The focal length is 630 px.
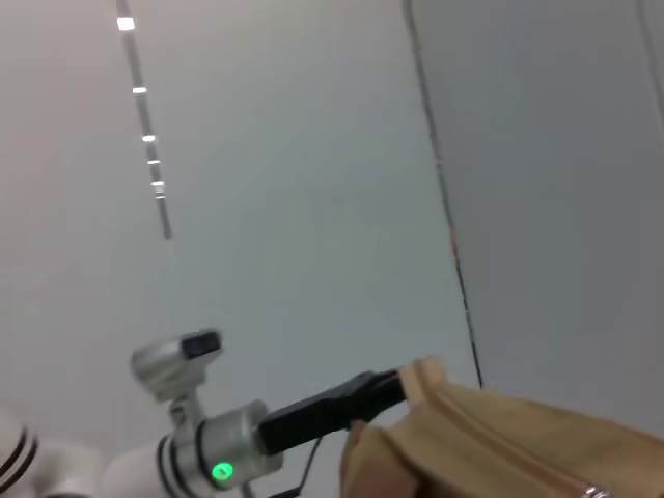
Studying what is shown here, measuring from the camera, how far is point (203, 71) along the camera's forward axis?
0.87m

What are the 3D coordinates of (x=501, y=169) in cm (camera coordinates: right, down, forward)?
(21.4, -10.7, 83.1)

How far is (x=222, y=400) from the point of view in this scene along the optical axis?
85.6cm

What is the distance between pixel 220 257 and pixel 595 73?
0.52 meters

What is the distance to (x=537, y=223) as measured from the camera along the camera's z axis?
0.78 metres

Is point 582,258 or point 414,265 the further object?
point 414,265

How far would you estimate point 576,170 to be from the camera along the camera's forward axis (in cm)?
70.6

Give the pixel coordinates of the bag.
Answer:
(498, 447)

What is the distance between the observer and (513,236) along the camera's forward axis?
32.54 inches

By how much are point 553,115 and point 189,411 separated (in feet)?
1.68

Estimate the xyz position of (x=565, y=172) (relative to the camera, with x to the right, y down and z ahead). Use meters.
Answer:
(0.258, -0.089, 0.721)

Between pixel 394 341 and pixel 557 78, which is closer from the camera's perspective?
pixel 557 78

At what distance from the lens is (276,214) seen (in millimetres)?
890

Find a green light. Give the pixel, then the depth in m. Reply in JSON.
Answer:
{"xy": [220, 474], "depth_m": 0.509}

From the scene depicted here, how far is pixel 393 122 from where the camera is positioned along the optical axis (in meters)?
0.94

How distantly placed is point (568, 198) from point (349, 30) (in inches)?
16.36

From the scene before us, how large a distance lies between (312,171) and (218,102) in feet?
0.53

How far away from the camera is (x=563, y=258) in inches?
29.10
